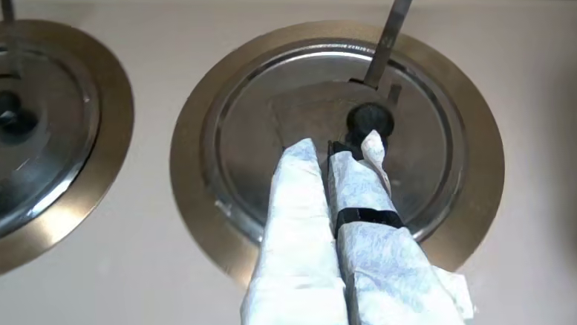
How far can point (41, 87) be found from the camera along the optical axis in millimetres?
456

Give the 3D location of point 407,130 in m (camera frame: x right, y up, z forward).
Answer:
(0.103, 0.028, 0.416)

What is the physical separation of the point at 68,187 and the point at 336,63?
0.27 m

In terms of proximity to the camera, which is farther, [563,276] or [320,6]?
[320,6]

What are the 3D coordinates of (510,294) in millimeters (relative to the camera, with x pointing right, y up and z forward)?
(165, -98, 352)

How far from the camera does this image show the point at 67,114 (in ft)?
1.43

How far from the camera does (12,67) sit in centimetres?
47.3

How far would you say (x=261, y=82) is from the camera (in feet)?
1.49

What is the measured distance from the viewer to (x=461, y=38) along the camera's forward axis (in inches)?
19.51

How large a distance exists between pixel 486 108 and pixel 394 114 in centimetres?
8.2

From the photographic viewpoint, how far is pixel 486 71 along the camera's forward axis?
1.538 ft

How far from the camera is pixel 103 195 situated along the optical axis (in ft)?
1.33

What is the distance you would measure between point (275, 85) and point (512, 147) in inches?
8.59

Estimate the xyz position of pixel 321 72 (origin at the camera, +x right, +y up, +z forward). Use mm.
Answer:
(32, 85, 458)

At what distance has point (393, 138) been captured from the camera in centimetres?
41.3

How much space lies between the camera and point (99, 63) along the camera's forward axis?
0.48m

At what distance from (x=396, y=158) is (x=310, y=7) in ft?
0.69

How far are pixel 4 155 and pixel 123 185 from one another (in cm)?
10.8

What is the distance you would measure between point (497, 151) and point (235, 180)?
22.2cm

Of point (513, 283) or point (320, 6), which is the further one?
point (320, 6)
